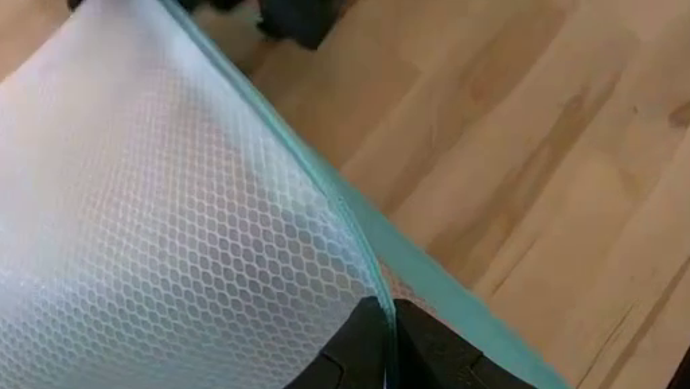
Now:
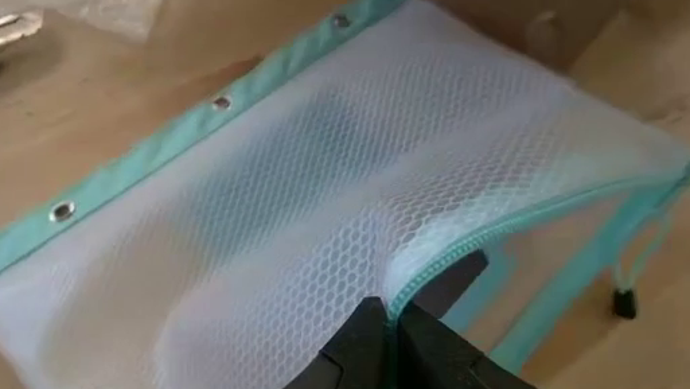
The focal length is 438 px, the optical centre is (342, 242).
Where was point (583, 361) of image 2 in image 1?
[535, 69]
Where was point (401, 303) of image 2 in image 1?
on the gripper
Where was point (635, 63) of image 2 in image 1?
out of view
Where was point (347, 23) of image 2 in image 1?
out of view
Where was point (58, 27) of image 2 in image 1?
out of view
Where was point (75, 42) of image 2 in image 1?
out of view
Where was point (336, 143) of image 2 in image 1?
out of view
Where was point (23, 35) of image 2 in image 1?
out of view
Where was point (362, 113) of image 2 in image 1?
out of view
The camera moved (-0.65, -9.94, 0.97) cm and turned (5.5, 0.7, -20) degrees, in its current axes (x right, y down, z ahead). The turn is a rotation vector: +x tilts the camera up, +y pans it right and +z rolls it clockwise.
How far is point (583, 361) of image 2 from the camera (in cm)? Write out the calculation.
In image 1: (535, 69)
Lens distortion: small
Without the rotation = (535, 69) rotated by (-5.5, -0.7, 20) degrees = (563, 188)
Shift in y = 188 − 361 = -173 px
Pixels from centre = 188 − 242 = -54 px
Depth = (focal length × move down − pixels from centre × move ahead) / shift = (438 × (-9.94) − (-54) × 0.97) / (-173) = (-4353.72 − (-52.38)) / (-173) = -4301.34 / (-173) = 24.9 cm
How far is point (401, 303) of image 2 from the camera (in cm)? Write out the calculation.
In image 1: it moves with the camera, so can't triangulate
Depth ≈ 9.6 cm
